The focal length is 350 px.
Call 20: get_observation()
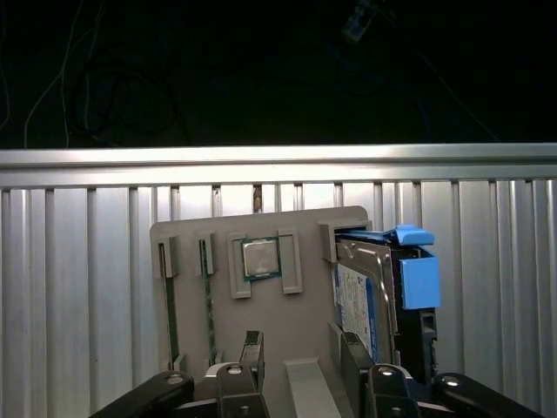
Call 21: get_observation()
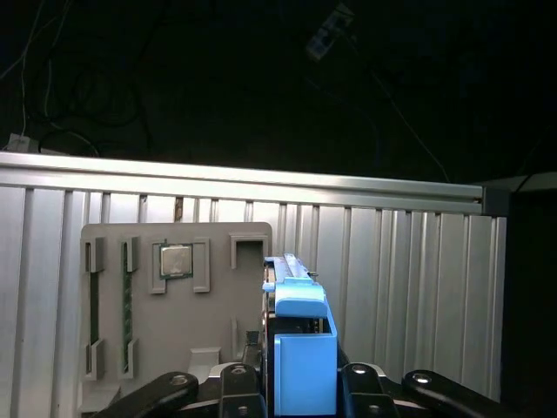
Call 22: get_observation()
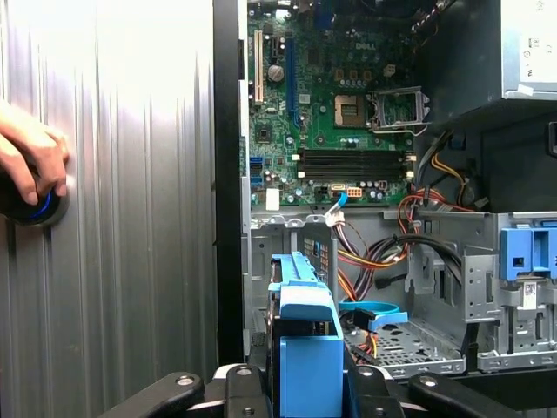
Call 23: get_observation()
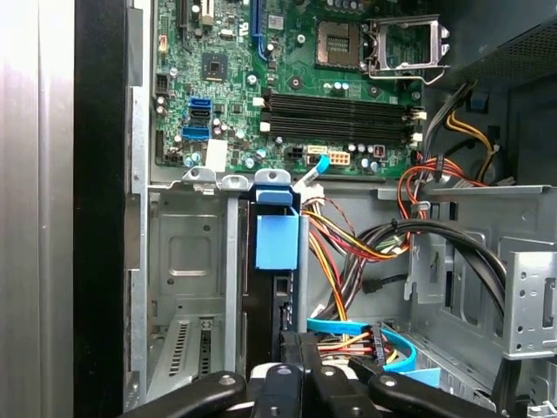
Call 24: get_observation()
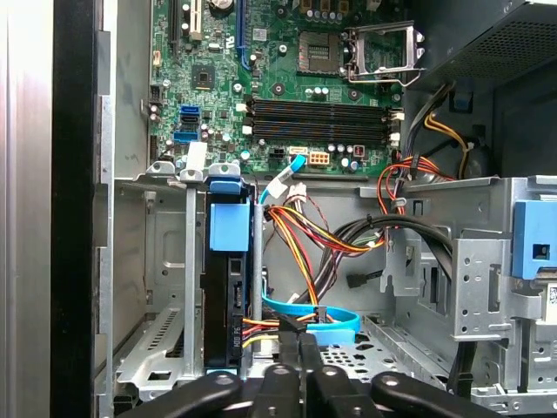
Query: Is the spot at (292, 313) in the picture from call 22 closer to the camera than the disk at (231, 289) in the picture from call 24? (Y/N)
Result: Y
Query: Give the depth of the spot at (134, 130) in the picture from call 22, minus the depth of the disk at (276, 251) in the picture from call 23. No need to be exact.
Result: 25 centimeters
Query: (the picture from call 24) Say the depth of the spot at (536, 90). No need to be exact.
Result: 31 centimeters
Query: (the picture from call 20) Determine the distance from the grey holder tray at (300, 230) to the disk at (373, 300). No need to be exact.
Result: 13 centimeters
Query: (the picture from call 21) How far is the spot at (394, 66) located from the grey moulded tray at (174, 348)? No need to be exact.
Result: 131 centimeters
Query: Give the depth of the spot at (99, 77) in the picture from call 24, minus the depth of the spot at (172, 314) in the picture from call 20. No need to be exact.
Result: -14 centimeters
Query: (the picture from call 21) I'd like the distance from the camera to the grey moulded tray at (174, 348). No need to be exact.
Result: 38 centimeters
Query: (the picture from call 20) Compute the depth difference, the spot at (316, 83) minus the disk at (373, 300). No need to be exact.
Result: 96 centimeters
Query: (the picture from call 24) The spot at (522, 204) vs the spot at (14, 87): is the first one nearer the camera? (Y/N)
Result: Y
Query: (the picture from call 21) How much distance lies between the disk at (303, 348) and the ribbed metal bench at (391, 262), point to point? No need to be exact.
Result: 34 centimeters
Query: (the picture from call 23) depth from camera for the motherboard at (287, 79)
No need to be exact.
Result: 31 centimeters
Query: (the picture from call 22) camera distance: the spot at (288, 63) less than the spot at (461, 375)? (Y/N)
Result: N
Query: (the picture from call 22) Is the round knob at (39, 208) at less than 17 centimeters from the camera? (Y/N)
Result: N
